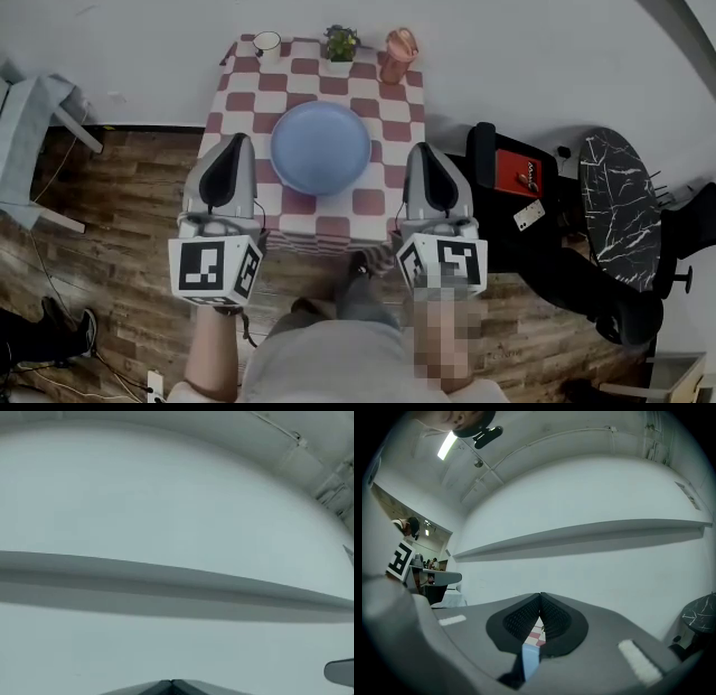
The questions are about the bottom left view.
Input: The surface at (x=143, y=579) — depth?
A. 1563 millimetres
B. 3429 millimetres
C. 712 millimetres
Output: C
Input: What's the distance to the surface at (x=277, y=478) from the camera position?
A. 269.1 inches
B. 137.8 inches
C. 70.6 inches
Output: C
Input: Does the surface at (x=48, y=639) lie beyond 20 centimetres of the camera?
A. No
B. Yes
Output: B
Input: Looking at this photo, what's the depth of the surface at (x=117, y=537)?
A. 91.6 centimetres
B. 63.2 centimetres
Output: B
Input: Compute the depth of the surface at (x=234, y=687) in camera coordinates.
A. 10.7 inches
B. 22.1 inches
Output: B
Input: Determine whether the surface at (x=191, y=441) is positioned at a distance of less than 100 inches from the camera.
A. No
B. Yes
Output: B
